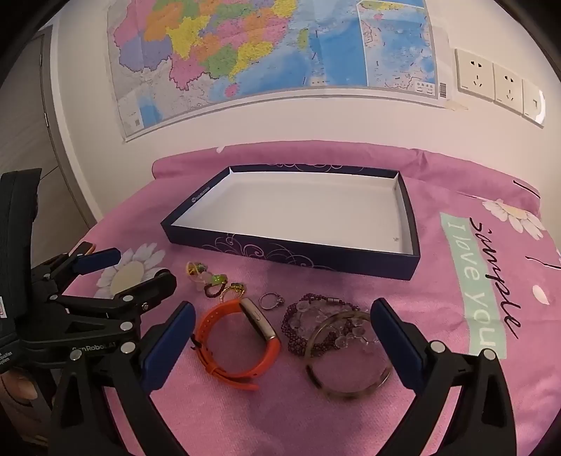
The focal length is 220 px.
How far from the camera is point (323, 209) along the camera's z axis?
0.903 ft

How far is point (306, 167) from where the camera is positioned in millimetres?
330

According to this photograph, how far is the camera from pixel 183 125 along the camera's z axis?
1.533 ft

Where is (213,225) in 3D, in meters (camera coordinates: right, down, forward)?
(-0.093, -0.024, 0.284)

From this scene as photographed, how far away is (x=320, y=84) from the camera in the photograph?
314 millimetres

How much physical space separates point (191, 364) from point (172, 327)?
3.54 inches

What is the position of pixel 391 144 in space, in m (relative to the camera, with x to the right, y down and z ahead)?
(0.208, -0.187, 0.340)

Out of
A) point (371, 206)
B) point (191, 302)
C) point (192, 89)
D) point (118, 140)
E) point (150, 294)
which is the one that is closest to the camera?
point (150, 294)

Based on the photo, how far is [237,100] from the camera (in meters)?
0.386

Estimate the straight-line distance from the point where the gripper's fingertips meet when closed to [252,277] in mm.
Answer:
82

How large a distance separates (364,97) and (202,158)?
398 mm

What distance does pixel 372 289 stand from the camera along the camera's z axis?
0.570ft

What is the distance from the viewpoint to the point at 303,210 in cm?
27.9

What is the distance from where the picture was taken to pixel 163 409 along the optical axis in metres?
0.109

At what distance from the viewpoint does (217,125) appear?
441 millimetres

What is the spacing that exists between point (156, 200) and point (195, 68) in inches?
12.91

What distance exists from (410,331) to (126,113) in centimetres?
86.2

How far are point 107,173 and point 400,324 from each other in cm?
117.5

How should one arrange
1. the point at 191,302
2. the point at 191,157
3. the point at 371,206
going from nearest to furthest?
the point at 191,302 < the point at 371,206 < the point at 191,157

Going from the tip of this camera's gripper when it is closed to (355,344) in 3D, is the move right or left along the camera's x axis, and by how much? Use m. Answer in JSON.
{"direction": "right", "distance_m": 0.053}

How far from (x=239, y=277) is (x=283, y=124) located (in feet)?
1.109

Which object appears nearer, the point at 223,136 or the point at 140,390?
the point at 140,390

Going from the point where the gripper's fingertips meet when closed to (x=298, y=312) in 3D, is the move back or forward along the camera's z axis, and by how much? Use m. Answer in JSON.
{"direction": "forward", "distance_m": 0.031}

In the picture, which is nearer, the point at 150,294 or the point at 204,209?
the point at 150,294

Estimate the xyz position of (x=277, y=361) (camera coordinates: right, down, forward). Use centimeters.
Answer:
(-0.3, 8.6, 14.0)

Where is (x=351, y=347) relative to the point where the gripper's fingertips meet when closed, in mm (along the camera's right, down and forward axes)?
(50, 40, 9)
